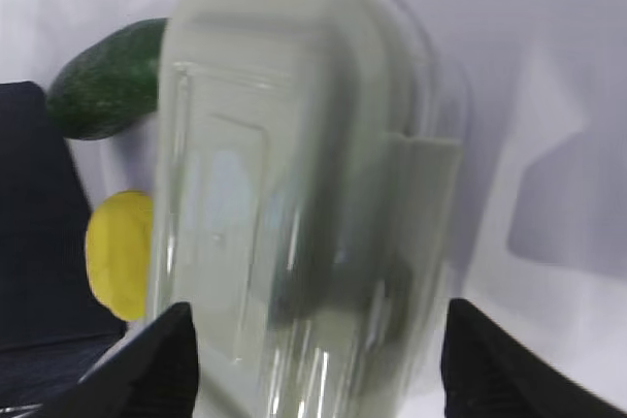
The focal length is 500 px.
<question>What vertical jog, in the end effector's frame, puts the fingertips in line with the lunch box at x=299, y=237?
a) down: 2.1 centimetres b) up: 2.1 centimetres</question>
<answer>b) up: 2.1 centimetres</answer>
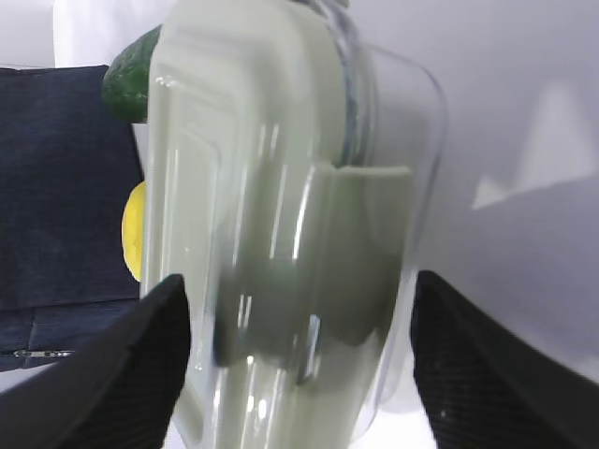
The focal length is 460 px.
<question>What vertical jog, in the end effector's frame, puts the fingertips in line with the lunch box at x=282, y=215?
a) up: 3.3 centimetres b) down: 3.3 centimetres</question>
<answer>a) up: 3.3 centimetres</answer>
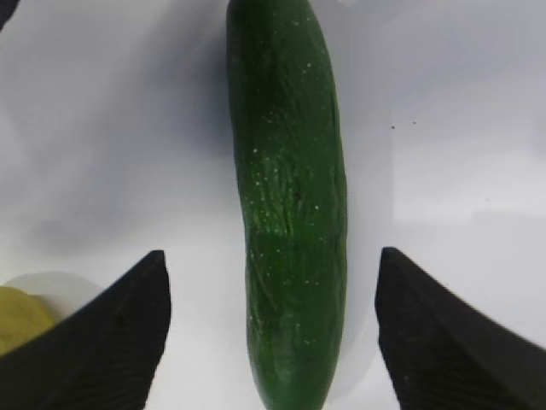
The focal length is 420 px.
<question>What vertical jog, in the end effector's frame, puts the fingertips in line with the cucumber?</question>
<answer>Up: 0.7 centimetres.</answer>
